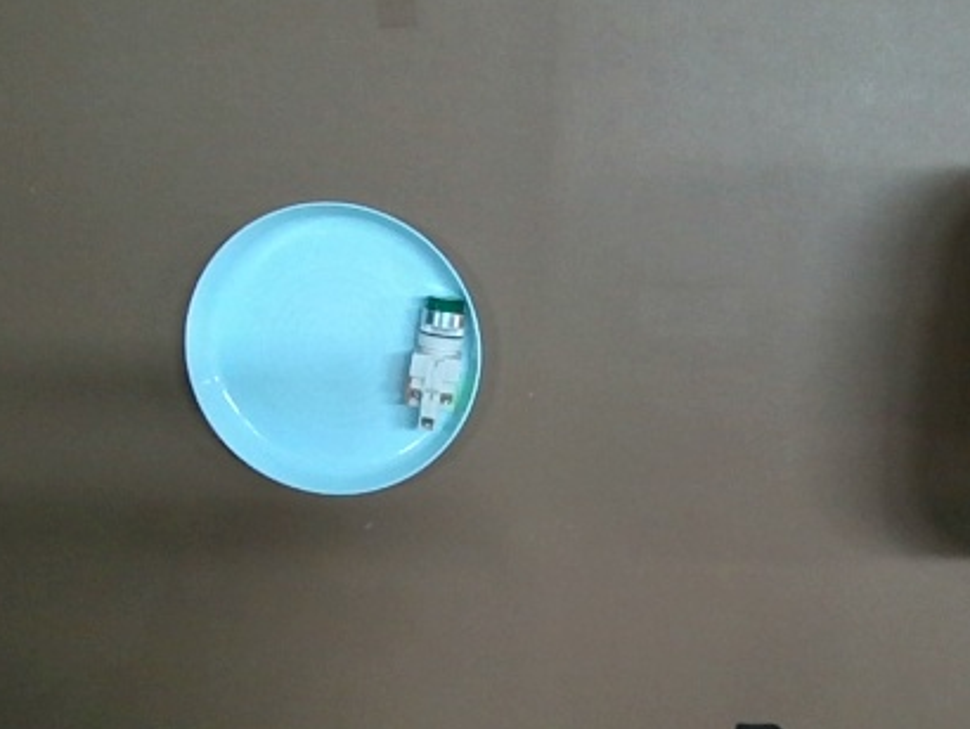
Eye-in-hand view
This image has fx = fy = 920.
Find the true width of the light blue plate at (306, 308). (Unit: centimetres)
18.5
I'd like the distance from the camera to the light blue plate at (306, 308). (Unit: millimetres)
580
